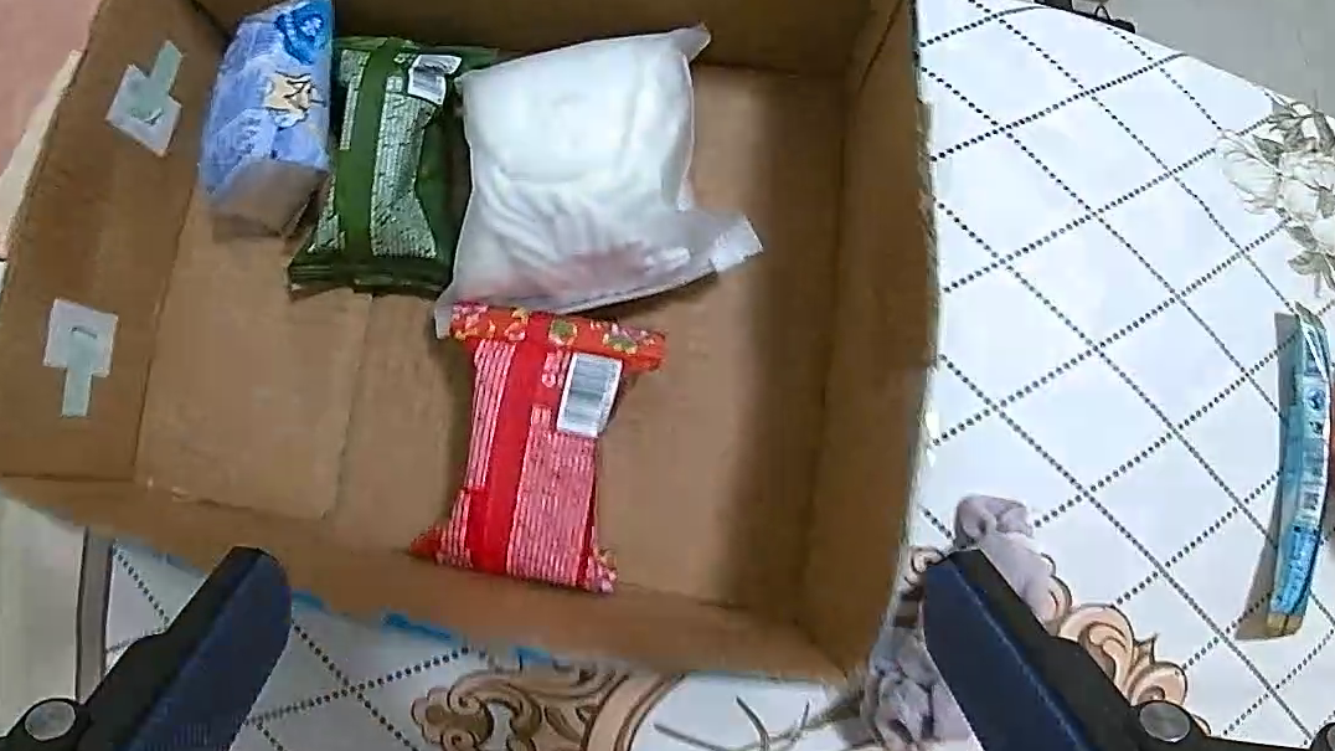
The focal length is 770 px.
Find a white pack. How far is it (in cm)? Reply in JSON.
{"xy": [580, 159], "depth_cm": 27.2}
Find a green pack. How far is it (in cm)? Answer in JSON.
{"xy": [387, 171], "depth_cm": 29.5}
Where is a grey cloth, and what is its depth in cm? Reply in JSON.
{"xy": [908, 687], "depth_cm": 25.6}
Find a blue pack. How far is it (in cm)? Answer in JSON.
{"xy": [269, 109], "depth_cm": 28.8}
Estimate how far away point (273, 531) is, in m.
0.294
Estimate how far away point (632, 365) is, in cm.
28.6
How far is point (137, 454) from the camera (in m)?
0.327
